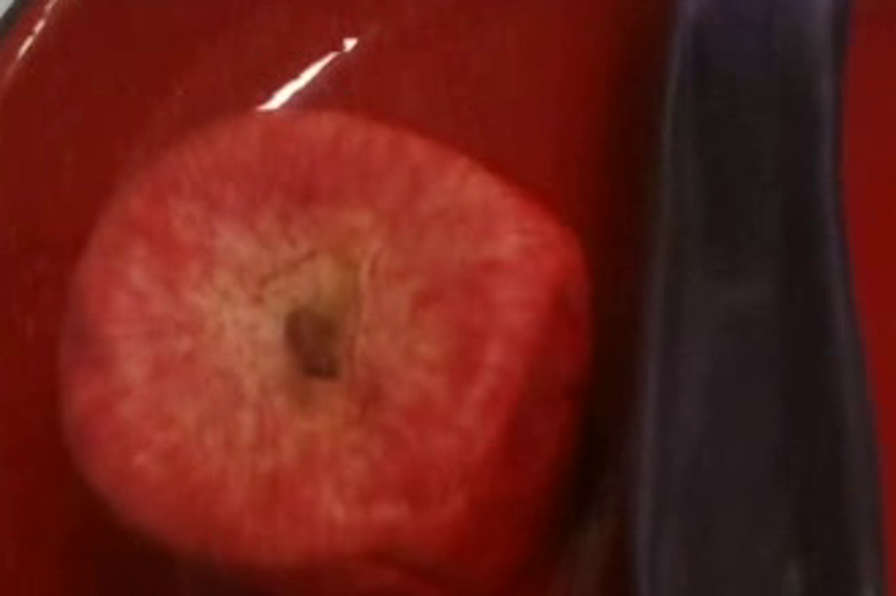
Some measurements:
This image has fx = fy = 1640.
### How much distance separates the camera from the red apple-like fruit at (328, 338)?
218 mm

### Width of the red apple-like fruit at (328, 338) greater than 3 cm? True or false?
True

